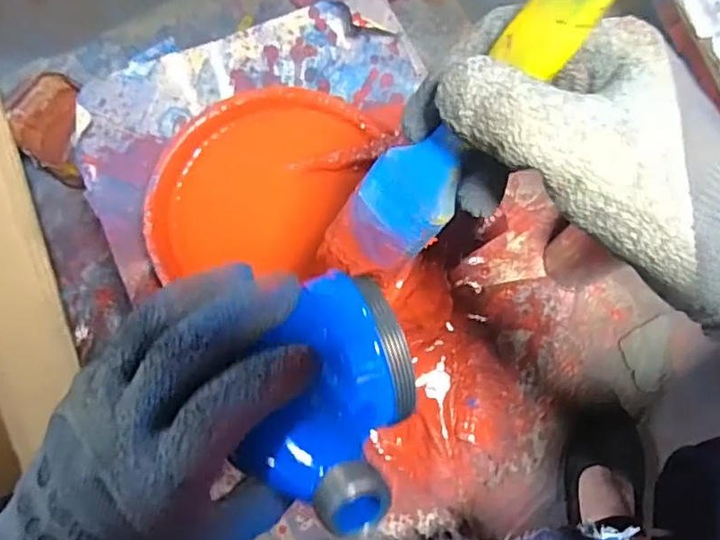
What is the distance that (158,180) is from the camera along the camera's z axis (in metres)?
0.44

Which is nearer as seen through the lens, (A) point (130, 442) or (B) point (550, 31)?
(B) point (550, 31)

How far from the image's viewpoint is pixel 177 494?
0.22 m

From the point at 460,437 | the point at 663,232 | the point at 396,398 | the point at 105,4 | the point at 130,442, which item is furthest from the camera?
the point at 105,4

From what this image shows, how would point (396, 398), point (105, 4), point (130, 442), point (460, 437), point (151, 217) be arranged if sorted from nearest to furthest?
1. point (130, 442)
2. point (396, 398)
3. point (151, 217)
4. point (460, 437)
5. point (105, 4)

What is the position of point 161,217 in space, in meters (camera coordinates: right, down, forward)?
(-0.131, -0.034, 0.438)

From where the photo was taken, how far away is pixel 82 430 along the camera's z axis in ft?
0.78

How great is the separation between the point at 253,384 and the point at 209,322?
2.9cm

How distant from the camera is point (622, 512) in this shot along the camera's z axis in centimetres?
54.4

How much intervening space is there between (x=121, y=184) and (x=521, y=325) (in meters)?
0.39

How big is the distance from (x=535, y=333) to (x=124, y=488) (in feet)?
1.59

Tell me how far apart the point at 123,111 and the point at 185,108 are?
4.4 centimetres

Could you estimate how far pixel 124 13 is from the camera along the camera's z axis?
77.6 centimetres

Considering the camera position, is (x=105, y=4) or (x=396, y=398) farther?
(x=105, y=4)

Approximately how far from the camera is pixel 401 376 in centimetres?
25.7

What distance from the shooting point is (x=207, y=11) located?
0.76 metres

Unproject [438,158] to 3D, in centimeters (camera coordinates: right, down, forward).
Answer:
(2.9, -4.0, 22.2)

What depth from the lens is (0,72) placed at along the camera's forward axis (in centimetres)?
76.2

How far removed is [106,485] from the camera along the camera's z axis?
0.23 metres

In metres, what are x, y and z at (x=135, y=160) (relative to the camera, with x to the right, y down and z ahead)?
(-0.163, -0.080, 0.488)

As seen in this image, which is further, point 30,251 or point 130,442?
point 30,251

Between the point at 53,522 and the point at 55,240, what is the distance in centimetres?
54.1

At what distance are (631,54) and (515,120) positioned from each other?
42mm
